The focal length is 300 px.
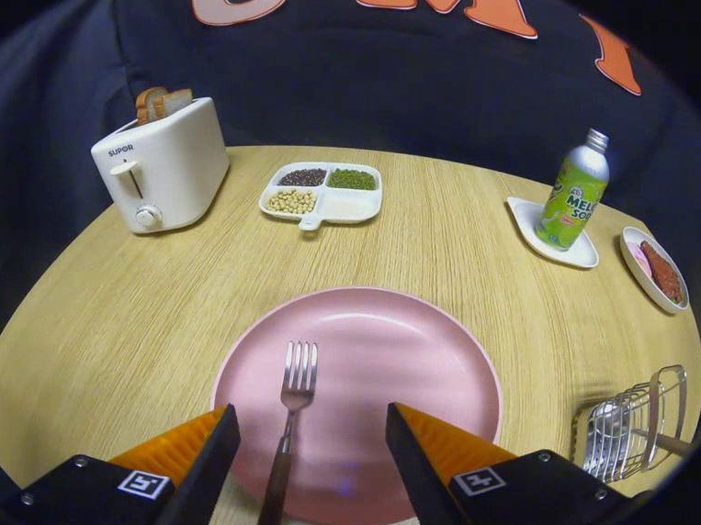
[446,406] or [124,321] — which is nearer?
[446,406]

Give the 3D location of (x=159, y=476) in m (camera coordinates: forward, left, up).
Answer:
(0.054, 0.056, -0.074)

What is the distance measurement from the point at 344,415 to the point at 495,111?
0.635m

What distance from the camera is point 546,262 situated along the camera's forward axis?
1.065 feet

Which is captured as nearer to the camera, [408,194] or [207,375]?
[207,375]

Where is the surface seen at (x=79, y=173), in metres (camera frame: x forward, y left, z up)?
(0.529, 0.709, 0.310)

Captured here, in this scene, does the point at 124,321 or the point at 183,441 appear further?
the point at 124,321

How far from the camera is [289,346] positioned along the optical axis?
0.219 m

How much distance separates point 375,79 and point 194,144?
0.397 m

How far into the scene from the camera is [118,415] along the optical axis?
0.521 ft

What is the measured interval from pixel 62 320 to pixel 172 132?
11.00 inches

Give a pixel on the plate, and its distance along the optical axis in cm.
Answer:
[415,352], 22.2 cm

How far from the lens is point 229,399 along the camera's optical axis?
172mm

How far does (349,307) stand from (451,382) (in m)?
0.108

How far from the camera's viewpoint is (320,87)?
1.738ft

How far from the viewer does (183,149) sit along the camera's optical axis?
283 mm

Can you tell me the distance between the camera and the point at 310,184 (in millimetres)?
402

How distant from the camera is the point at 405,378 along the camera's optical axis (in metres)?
0.206
